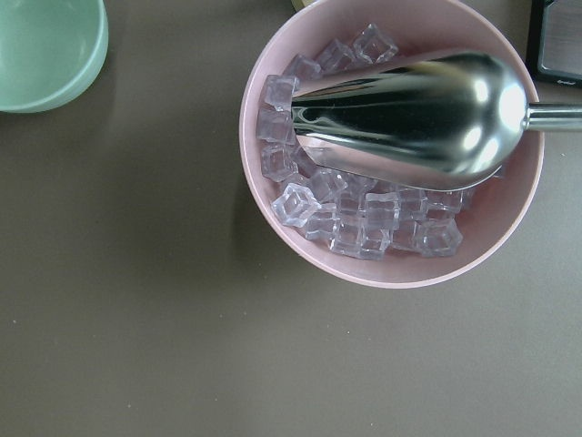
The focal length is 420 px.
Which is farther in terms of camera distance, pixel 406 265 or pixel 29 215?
pixel 29 215

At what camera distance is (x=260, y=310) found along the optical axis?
1.150 feet

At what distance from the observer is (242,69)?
36.1 cm

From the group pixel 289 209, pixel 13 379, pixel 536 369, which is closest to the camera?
pixel 289 209

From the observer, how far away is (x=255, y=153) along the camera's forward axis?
0.946 feet

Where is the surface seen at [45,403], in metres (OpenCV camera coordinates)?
(-0.198, 0.150, 0.337)

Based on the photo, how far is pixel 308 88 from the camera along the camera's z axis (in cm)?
28.3

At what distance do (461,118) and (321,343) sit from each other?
20.7cm

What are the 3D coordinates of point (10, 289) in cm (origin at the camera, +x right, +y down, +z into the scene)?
(-22.9, 5.8, 34.1)

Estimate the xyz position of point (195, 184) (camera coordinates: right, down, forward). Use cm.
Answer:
(-8.1, -2.8, 35.4)

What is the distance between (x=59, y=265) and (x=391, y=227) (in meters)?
0.268

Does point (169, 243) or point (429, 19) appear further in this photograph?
point (169, 243)

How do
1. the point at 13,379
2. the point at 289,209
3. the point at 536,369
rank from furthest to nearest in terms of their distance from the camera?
1. the point at 536,369
2. the point at 13,379
3. the point at 289,209

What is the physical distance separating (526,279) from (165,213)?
1.030 ft

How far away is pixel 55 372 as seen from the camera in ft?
1.112

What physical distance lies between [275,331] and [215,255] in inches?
3.19

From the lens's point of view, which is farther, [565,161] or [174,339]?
[565,161]

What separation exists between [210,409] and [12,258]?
20.4 cm

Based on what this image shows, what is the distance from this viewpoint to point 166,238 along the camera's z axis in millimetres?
350

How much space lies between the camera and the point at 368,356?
1.157ft

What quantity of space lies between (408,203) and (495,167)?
0.062 metres

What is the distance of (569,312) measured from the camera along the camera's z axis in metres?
0.364

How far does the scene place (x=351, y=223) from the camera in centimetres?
30.7
